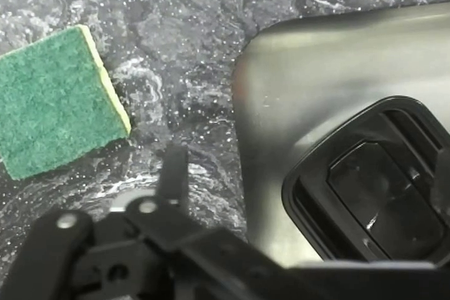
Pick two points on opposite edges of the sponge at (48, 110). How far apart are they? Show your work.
Physical size ≈ 7.1 cm
Opposite edges: (20, 48), (71, 161)
Size in the image = √((71 − 20)² + (161 − 48)²) = 124 px
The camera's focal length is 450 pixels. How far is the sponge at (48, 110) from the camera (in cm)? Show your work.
Depth = focal length × physical size ÷ size in the image = 450 × 7.1 ÷ 124 = 25.8 cm
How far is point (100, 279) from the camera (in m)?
0.11
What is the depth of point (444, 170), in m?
0.15
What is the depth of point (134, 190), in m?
0.29
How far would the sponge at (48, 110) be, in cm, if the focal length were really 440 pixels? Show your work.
Depth = focal length × physical size ÷ size in the image = 440 × 7.1 ÷ 124 = 25.2 cm
